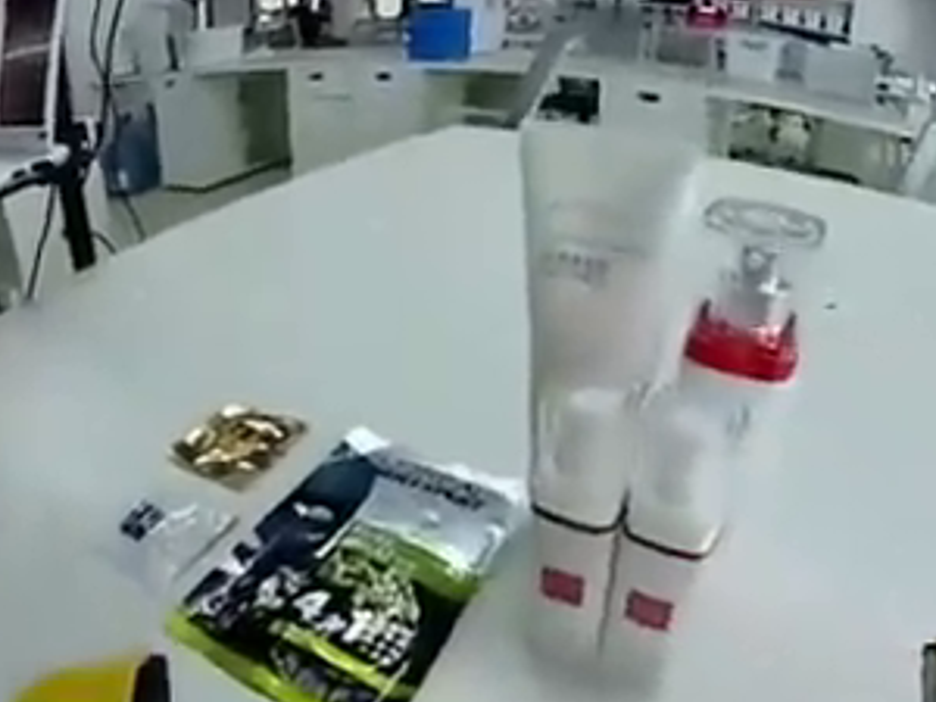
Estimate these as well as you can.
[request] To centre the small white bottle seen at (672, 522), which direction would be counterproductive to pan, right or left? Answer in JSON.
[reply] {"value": "left"}
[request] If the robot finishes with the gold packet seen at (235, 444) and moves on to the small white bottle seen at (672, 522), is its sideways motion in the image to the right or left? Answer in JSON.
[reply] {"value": "right"}
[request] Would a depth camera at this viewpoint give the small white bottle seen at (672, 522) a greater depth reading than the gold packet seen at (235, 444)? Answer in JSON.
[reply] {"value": "no"}
